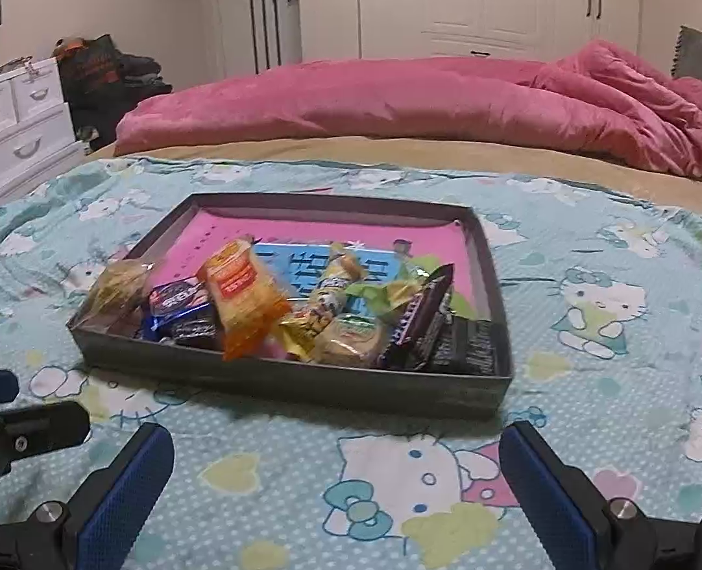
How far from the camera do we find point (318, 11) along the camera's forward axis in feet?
7.19

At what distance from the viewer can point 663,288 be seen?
312mm

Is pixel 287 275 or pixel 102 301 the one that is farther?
pixel 287 275

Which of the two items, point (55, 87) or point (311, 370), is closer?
point (311, 370)

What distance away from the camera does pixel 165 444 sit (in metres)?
0.10

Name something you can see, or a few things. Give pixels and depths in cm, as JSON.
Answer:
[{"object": "tray", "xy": [292, 379], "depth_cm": 22.1}, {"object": "pink quilt", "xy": [441, 110], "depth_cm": 67.1}, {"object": "yellow cake pack", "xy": [243, 295], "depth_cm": 22.3}, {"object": "snacks", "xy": [324, 303], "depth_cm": 26.2}]

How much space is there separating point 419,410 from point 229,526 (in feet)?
0.41

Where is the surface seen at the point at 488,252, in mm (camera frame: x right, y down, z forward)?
(113, -28, 314)

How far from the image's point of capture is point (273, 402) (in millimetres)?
232

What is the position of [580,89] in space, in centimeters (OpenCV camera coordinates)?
(57.4, -49.6, 78.8)

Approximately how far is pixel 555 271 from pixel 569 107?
22.93 inches

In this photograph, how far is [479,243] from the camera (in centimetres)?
34.4

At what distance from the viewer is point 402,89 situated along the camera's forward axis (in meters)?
0.69

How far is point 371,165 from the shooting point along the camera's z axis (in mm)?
551

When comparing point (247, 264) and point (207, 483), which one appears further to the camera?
point (247, 264)

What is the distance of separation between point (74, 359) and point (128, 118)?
25.82 inches

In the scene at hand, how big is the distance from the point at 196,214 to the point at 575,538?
1.410ft

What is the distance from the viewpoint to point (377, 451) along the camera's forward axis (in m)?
0.21
